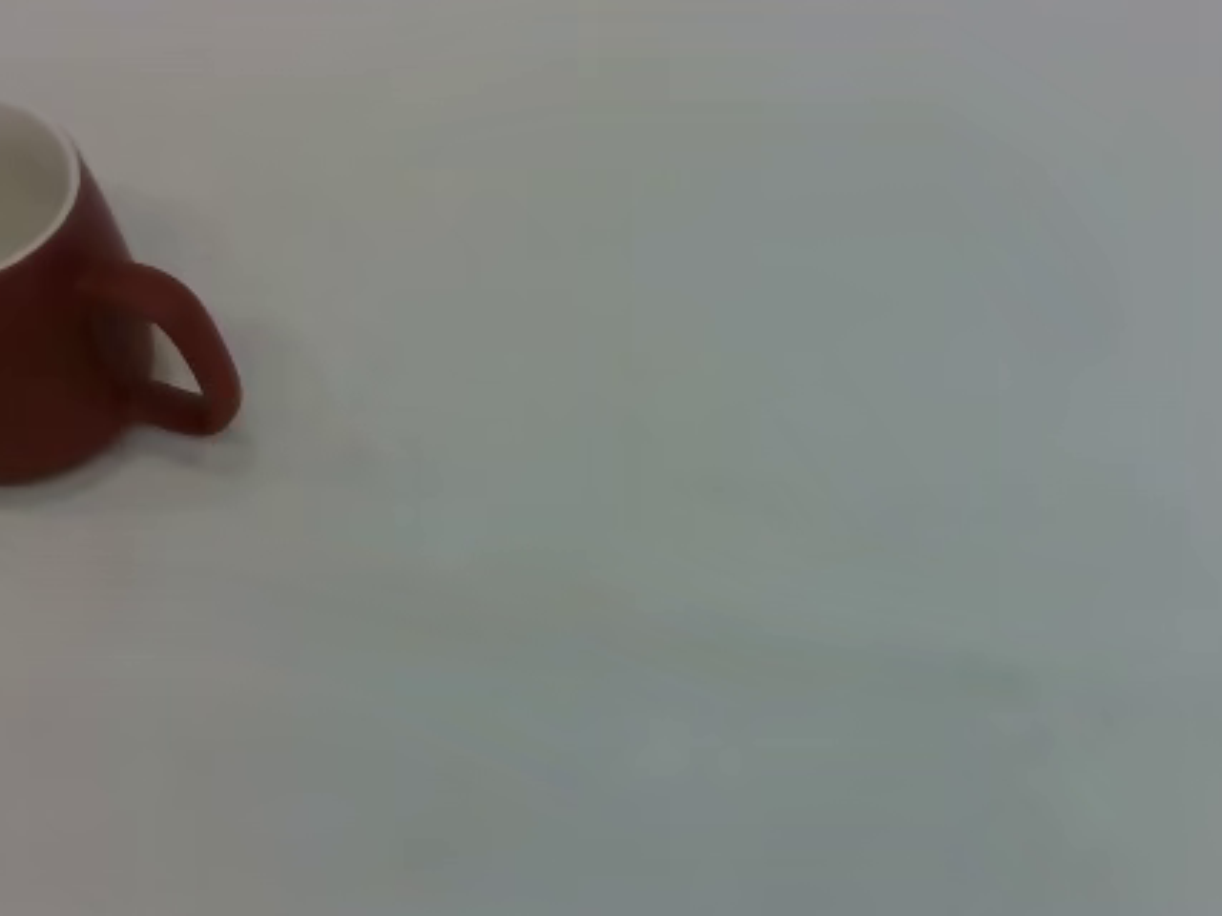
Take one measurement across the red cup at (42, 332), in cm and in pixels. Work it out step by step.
True size ≈ 10.6 cm
Edge pixels: (42, 121), (42, 476)
Size in pixels = 476 − 121 = 355 px
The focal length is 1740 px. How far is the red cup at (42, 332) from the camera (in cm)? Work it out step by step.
Distance = focal length × true size ÷ size in pixels = 1740 × 10.6 ÷ 355 = 52.0 cm
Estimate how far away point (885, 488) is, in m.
0.582
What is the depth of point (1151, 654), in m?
0.557
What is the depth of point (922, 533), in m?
0.573
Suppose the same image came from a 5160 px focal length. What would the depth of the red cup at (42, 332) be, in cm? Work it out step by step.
Distance = focal length × true size ÷ size in pixels = 5160 × 10.6 ÷ 355 = 154.1 cm
